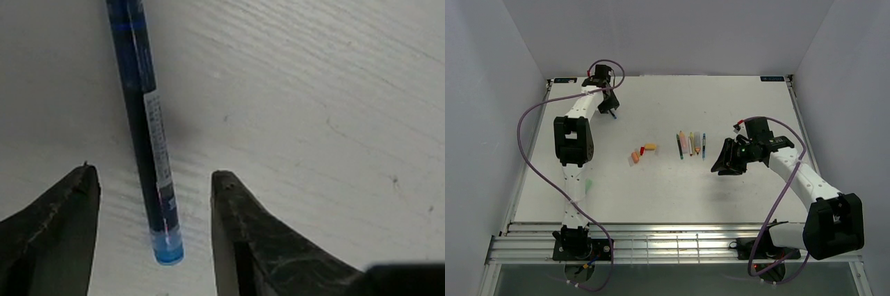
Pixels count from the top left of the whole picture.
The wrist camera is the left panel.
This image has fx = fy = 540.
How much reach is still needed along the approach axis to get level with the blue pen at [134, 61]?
1.1 in from the fingertips.

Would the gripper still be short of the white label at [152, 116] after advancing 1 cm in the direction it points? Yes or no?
yes

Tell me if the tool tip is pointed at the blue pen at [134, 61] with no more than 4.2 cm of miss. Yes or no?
yes

